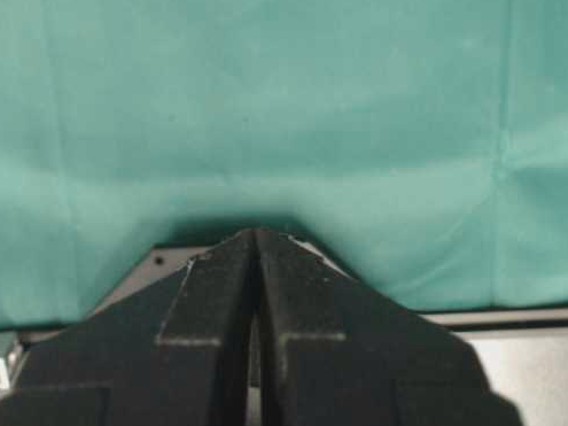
What's the range from the camera to pixel 209,51? Don't use digits.
Answer:
Thirty-eight centimetres.
What depth does the camera see pixel 76,54 at? Don't use digits.
Answer:
Thirty-eight centimetres.
From the camera, how far is pixel 441,244? Don't use digits.
Answer:
Forty-three centimetres.
Quick check: how far is pixel 76,54 from pixel 441,244? Don't use digits.
Answer:
Twenty-two centimetres.
